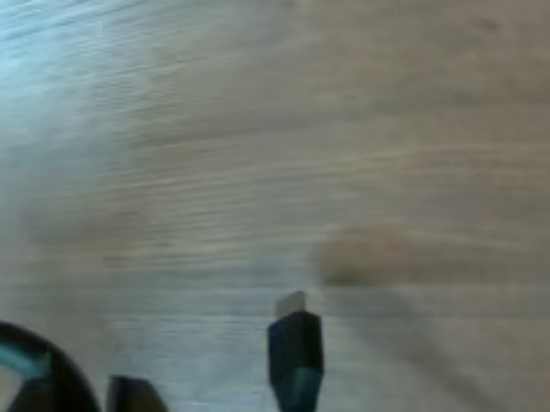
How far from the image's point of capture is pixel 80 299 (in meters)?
0.33

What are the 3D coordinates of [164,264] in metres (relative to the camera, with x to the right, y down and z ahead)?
(-0.045, 0.024, 0.311)

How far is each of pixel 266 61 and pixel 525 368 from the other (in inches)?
5.26

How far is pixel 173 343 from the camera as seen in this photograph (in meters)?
0.32

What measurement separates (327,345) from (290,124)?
3.33 inches

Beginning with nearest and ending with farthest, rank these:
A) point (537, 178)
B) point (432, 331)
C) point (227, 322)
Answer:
1. point (537, 178)
2. point (432, 331)
3. point (227, 322)

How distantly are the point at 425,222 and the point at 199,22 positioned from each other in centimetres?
10.5

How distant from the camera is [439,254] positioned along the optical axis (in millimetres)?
277

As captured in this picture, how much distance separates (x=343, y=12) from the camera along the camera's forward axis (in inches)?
10.30

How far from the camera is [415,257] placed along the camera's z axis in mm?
279

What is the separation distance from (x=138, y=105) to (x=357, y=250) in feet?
0.32

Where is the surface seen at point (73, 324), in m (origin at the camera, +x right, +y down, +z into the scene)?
(-0.090, 0.054, 0.333)

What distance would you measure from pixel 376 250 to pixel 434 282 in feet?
0.07

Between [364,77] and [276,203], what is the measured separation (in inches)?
2.22

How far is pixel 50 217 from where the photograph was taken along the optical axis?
32.1 cm

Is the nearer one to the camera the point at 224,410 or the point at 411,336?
the point at 411,336

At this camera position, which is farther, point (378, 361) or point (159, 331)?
point (159, 331)

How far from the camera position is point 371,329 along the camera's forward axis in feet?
0.96

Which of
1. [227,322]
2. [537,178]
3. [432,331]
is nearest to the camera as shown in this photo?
[537,178]

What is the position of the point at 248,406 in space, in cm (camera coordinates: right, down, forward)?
(-1.2, 8.0, 31.7)

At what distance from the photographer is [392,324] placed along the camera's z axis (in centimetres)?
28.9

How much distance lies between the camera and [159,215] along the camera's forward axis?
305 millimetres

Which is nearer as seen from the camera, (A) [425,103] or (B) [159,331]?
(A) [425,103]
